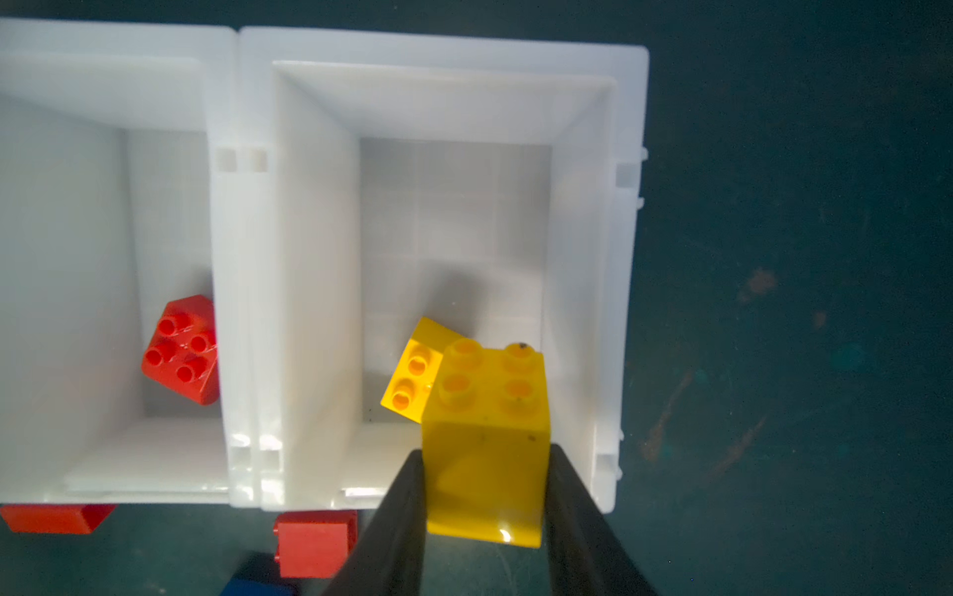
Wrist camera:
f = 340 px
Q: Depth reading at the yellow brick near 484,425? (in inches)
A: 3.2 inches.
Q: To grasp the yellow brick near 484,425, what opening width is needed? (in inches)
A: 1.2 inches.
